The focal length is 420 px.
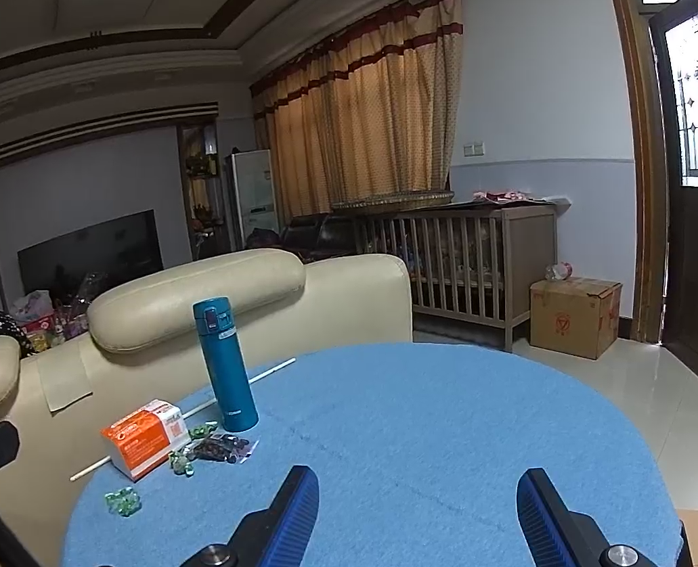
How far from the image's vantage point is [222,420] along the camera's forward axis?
70.5 centimetres

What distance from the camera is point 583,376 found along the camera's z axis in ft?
6.07

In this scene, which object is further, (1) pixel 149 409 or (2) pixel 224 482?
(1) pixel 149 409

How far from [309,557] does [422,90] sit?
129.03 inches

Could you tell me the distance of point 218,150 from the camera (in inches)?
188.09

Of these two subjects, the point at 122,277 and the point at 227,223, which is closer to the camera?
the point at 122,277

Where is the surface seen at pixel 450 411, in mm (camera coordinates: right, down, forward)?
(160, 201, 623)

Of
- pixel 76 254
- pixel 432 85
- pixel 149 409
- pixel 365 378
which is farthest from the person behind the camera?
pixel 76 254

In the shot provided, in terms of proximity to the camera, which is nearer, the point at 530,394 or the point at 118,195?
the point at 530,394

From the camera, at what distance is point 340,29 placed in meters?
3.53

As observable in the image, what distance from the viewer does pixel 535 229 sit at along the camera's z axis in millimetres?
2274

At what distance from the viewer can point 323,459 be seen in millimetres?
545

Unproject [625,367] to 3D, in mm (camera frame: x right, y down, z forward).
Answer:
(1481, 401, 1854)

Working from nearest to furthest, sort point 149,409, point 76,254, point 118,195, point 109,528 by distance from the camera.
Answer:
point 109,528 → point 149,409 → point 76,254 → point 118,195

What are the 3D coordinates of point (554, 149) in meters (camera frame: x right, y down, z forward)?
(1.281, -0.929, 2.385)

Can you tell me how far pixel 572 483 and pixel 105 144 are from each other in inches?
197.53

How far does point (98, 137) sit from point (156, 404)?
4.52 meters

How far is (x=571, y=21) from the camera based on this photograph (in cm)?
204.2

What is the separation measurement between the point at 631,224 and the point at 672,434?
136.1cm

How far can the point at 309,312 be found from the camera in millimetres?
1042

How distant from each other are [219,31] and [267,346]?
3970 mm

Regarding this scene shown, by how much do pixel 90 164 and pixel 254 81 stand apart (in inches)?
87.04

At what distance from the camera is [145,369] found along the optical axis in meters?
0.80
